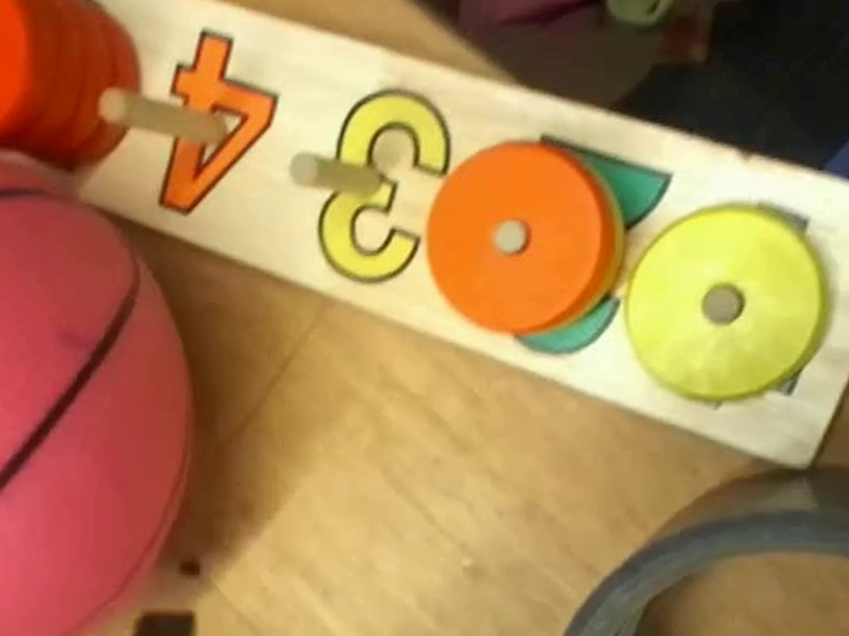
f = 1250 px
A grasp on the orange disc seen at x=525, y=217 requires a jaw opening of about 38 mm.
Measured across, the yellow disc seen at x=723, y=311 comes to 36 mm.
For the wooden counting board seen at x=352, y=118 versus the counting toy seen at x=609, y=251, closer to the camera is the counting toy.
